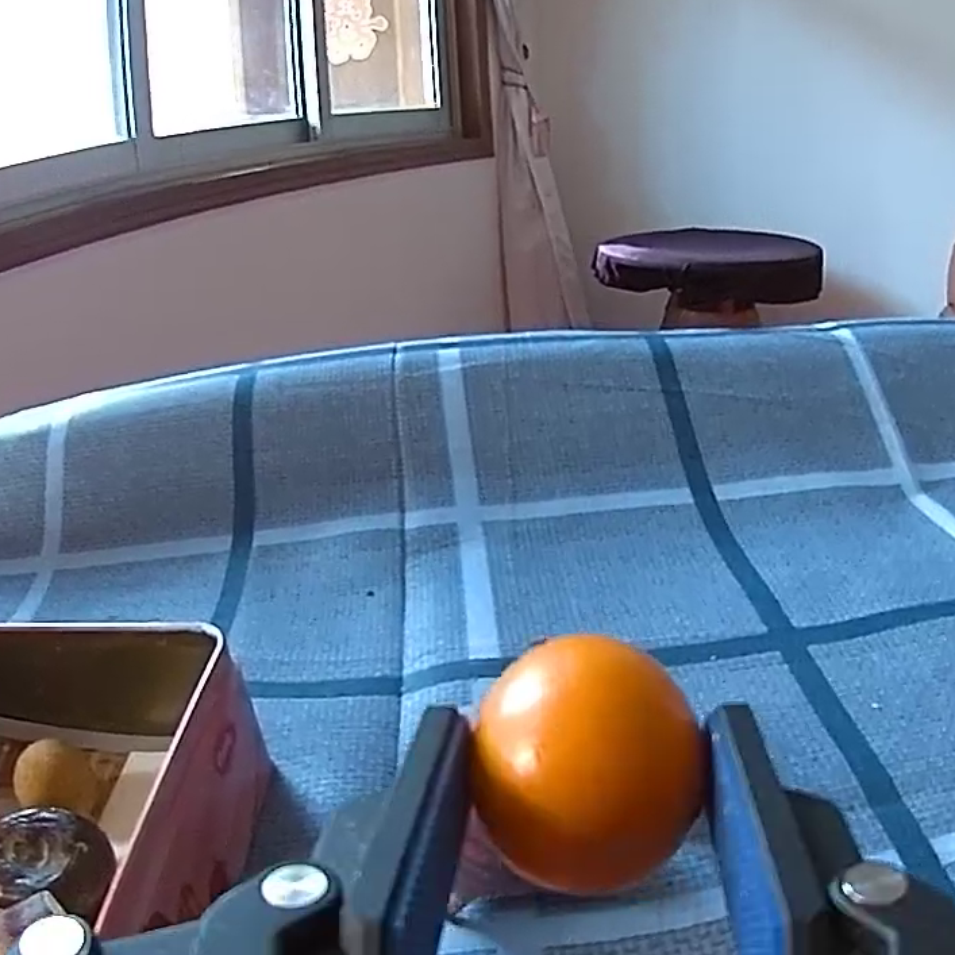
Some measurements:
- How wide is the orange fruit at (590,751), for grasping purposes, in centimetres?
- 3.3 cm
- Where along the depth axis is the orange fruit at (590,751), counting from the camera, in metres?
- 0.104 m
